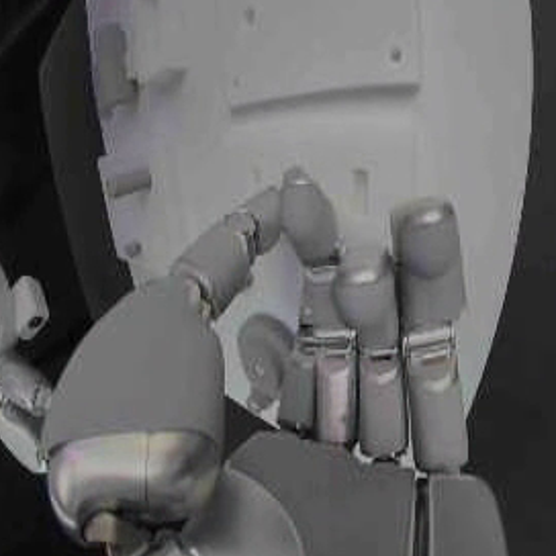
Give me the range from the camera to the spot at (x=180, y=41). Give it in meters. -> 0.163 m
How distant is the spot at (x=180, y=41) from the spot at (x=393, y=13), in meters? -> 0.143 m
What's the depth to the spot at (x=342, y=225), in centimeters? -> 14.3 cm
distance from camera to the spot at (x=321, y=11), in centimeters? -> 11.0 cm
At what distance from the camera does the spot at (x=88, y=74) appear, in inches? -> 10.4 in
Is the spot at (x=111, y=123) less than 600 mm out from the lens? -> Yes
